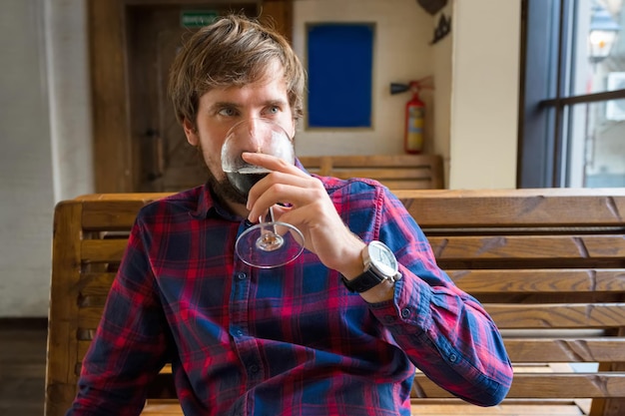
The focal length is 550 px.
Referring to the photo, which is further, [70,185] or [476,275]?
[70,185]

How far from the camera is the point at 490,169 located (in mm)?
2691

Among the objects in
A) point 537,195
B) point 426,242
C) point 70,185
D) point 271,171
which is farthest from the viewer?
point 70,185

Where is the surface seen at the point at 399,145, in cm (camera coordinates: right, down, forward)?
(52, -38, 330)

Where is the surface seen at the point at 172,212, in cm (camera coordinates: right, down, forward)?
(-28, 1, 109)

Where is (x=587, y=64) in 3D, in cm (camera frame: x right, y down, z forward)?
(109, -57, 219)

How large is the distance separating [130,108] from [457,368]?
9.81 ft

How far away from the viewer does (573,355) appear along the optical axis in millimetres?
1232

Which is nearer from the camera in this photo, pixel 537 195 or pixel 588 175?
pixel 537 195

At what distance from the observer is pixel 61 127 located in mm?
3307

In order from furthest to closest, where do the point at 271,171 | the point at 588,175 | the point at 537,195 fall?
the point at 588,175, the point at 537,195, the point at 271,171

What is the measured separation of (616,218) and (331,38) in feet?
7.64

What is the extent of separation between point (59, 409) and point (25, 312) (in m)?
2.38

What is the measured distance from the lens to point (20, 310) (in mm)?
3336

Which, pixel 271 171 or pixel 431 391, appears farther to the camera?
pixel 431 391

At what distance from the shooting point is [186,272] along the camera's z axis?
1033 mm

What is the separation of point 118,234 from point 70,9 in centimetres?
248

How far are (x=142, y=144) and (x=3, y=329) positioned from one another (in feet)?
4.52

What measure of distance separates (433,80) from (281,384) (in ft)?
8.41

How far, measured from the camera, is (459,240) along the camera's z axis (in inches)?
48.3

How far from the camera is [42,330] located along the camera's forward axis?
10.7 ft

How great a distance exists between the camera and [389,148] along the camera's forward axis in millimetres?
3297

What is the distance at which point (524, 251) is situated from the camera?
1.22 metres
